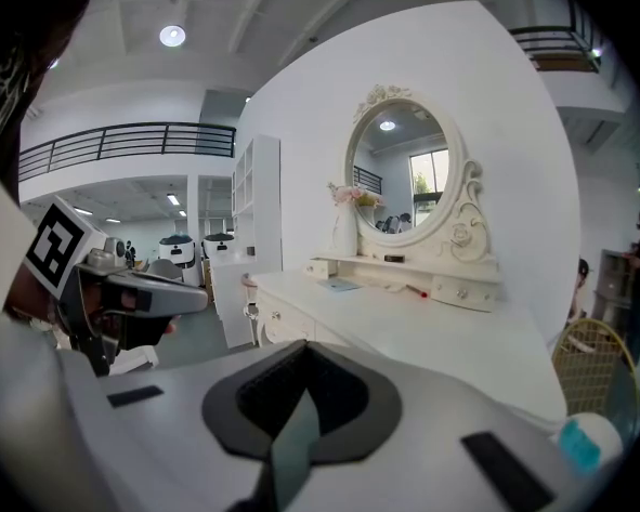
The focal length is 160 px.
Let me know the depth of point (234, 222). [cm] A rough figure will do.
Approximately 201 cm.

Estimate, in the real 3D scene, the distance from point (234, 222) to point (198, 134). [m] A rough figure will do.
Approximately 2.71 m.

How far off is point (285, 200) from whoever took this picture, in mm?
Approximately 1337 mm.

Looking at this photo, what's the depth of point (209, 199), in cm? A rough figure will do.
Approximately 317 cm.

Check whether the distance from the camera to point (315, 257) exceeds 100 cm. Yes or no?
No.

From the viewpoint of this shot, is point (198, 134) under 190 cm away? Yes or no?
No.

